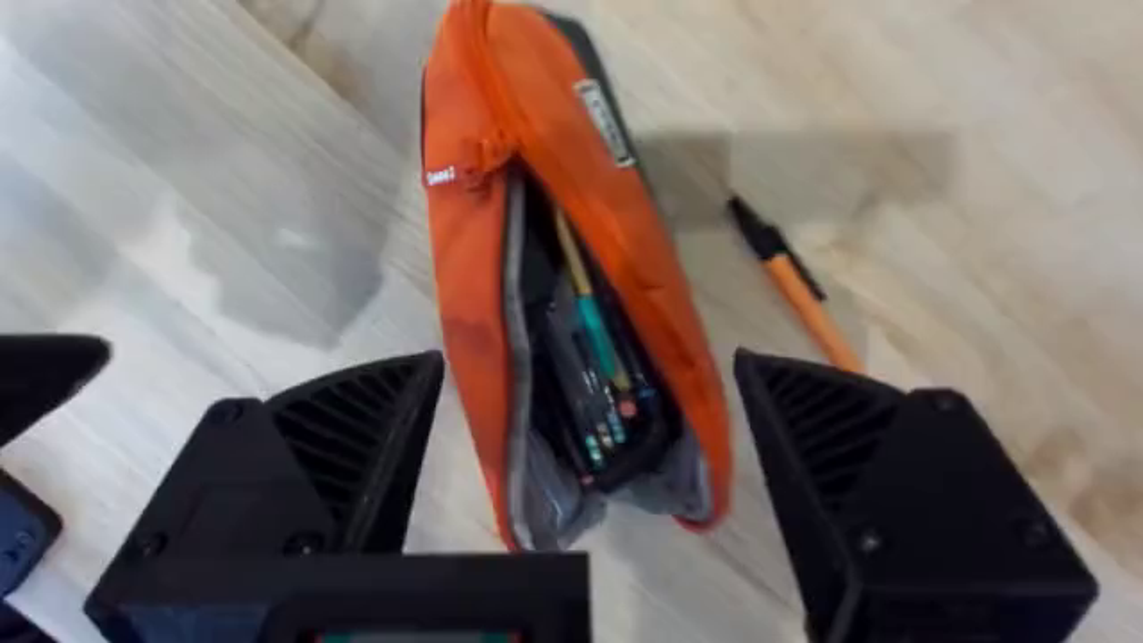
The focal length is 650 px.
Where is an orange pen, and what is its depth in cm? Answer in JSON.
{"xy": [783, 267], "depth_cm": 30.1}
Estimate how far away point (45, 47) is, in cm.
31.5
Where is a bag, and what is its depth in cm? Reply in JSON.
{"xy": [584, 374], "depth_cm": 28.8}
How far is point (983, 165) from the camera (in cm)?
29.2
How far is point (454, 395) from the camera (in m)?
0.336
